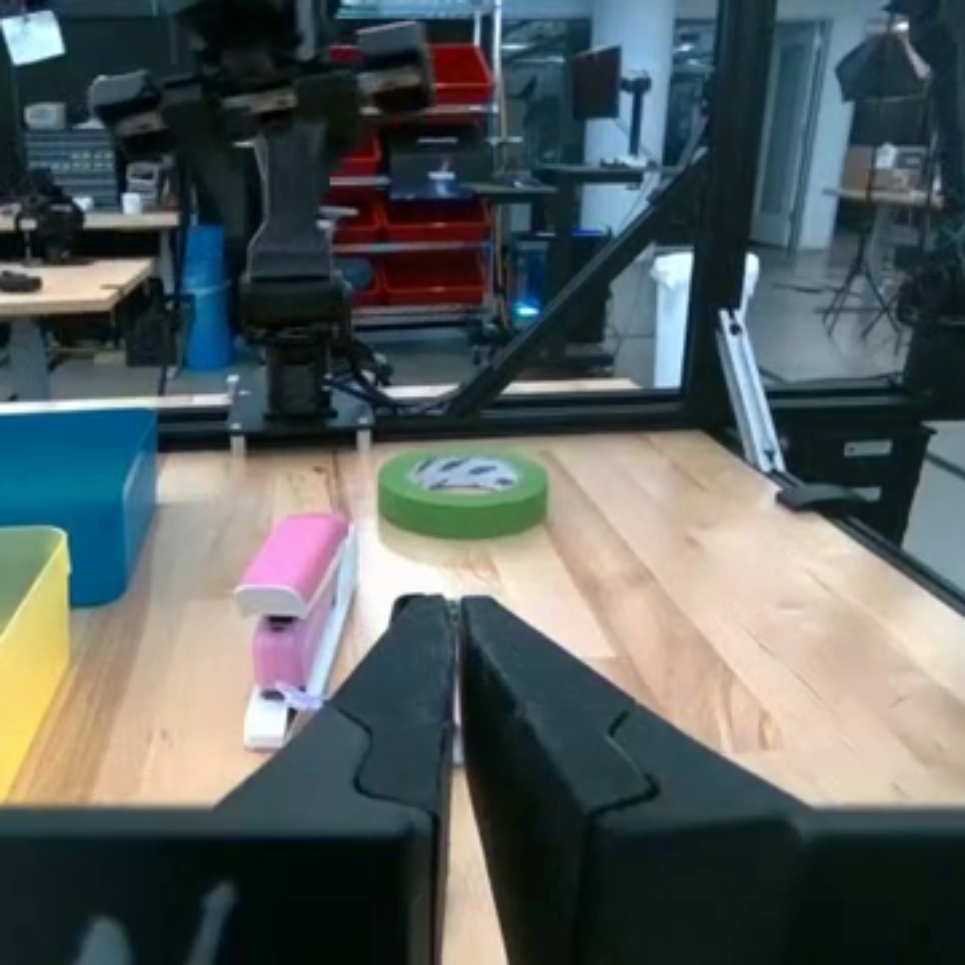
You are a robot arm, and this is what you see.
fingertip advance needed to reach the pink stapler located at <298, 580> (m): 0.217
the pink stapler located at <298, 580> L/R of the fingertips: left
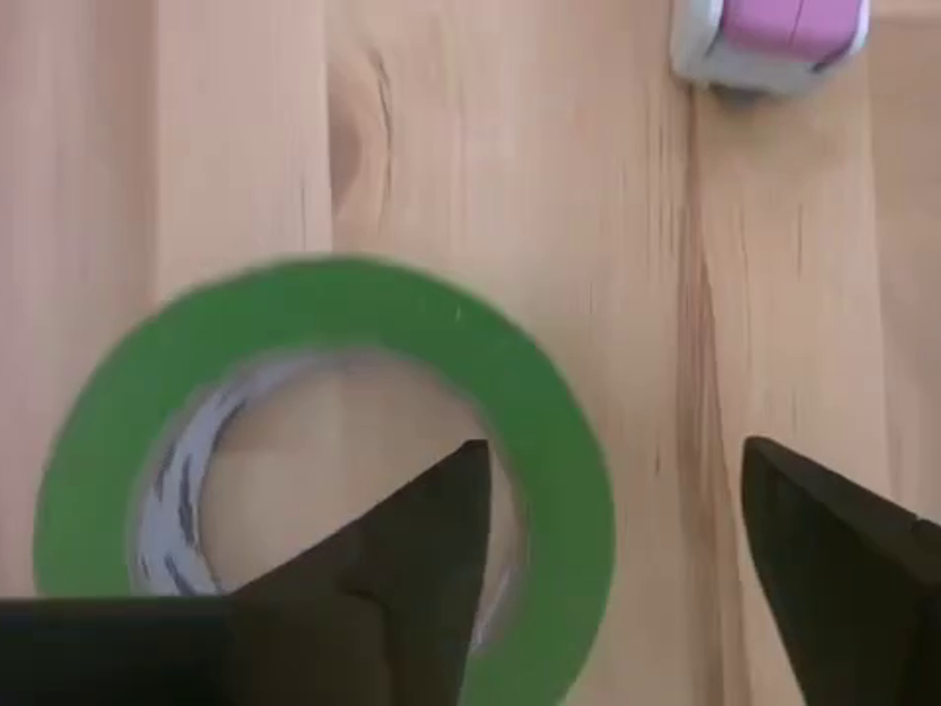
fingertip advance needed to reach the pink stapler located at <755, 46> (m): 0.047
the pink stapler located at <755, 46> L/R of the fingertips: right
